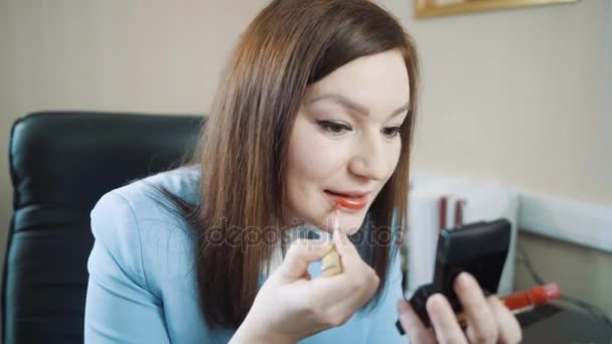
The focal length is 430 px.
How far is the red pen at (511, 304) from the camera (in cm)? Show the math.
Edges: (458, 320), (559, 289)
Physical size across the line of sight ≈ 8.5 cm
Apparent size = sqrt((559 - 458)^2 + (320 - 289)^2) = 106 px
Depth = focal length * physical size / apparent size = 430 * 8.5 / 106 = 34.5 cm
